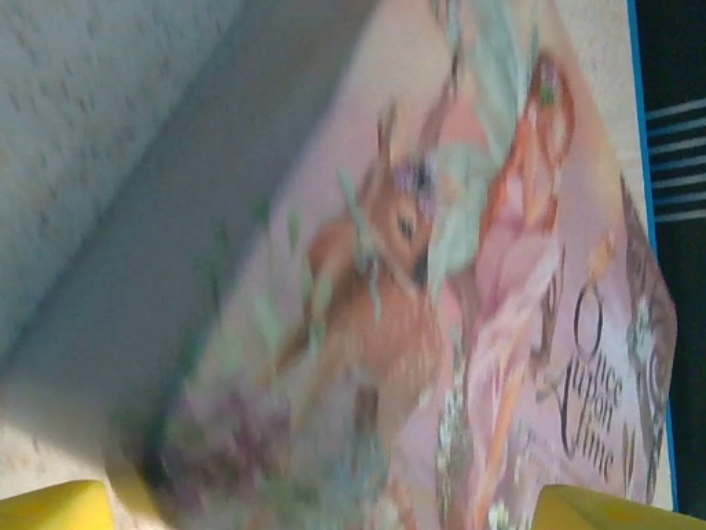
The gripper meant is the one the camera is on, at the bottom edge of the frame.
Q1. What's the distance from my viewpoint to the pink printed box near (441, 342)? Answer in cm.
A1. 11.8 centimetres.

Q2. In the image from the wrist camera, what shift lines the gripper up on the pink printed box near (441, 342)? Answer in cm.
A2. Right by 2.6 centimetres, up by 1.3 centimetres.

